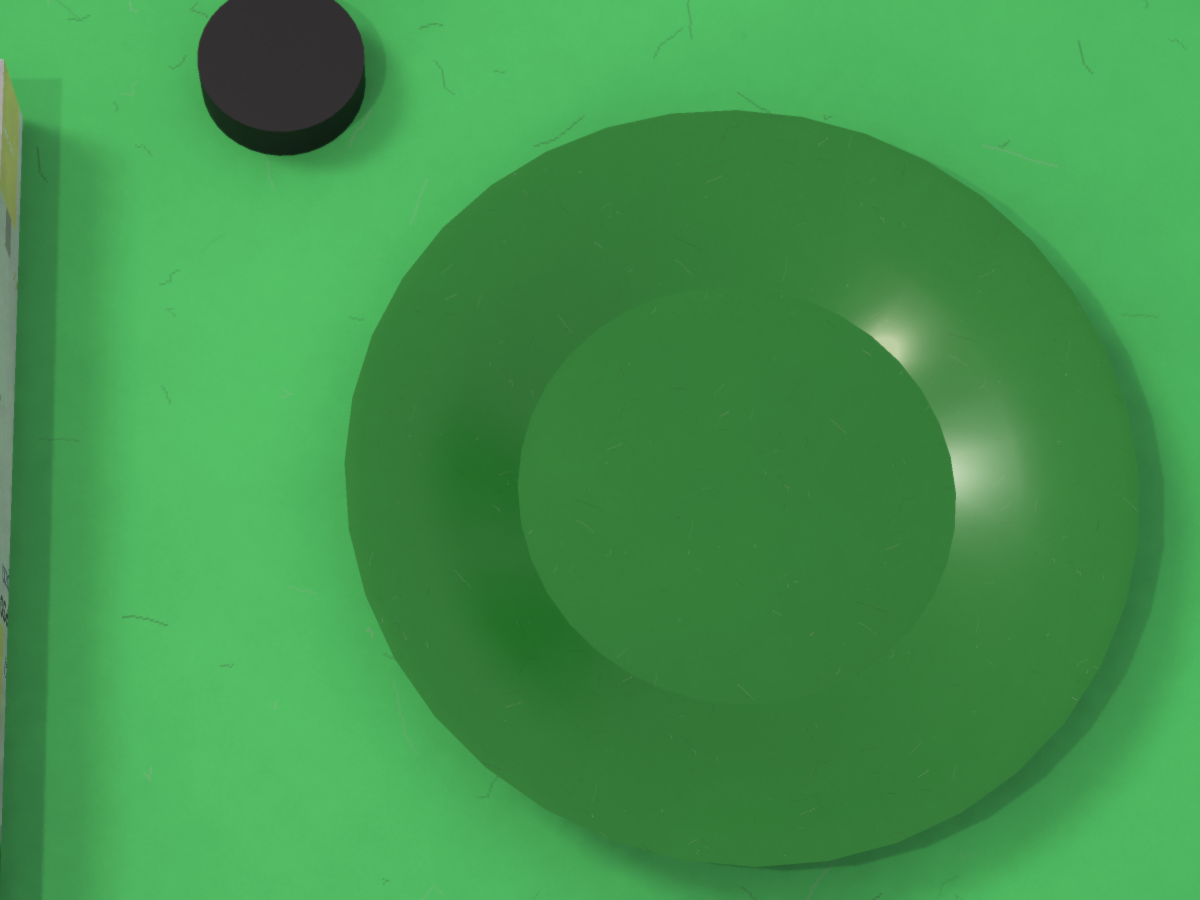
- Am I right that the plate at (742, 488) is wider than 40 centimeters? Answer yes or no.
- No.
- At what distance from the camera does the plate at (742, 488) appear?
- That's 56 centimeters.
